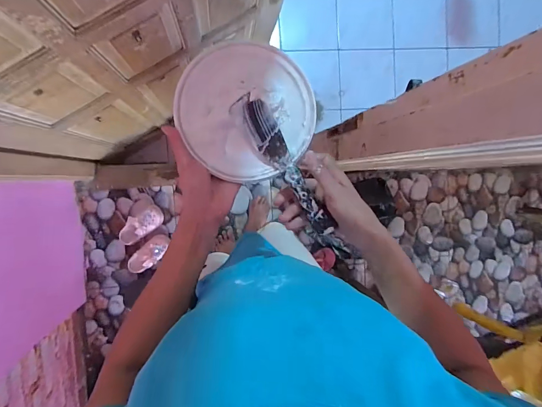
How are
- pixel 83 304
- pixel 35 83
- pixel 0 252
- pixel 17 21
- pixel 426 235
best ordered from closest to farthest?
pixel 17 21
pixel 35 83
pixel 0 252
pixel 83 304
pixel 426 235

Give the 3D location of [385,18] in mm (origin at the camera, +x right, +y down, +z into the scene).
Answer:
(603, -969, 1767)

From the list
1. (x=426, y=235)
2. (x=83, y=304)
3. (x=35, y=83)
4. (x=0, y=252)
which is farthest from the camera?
(x=426, y=235)

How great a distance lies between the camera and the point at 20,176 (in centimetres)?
87.7

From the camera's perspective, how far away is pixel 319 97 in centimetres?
169.2

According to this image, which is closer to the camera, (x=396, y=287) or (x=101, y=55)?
(x=396, y=287)

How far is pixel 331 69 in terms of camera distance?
1.64 m

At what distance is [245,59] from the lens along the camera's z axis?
40.8 centimetres

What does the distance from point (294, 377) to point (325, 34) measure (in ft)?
6.05

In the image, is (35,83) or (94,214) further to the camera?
(94,214)

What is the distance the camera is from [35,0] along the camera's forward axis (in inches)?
17.36

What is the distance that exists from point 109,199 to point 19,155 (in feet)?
1.62

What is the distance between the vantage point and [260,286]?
350 millimetres

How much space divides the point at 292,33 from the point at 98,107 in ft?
4.11

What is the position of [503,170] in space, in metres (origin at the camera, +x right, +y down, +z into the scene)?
(1.056, -0.148, 1.540)

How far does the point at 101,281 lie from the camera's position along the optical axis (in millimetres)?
1339

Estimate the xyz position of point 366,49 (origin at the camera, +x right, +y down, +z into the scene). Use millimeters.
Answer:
(500, -804, 1757)

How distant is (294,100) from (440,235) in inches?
53.06

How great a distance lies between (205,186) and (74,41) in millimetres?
398

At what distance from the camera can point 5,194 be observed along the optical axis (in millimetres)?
832

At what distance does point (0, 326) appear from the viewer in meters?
0.85

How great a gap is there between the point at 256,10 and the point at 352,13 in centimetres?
105.1

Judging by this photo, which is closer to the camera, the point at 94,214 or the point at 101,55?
the point at 101,55
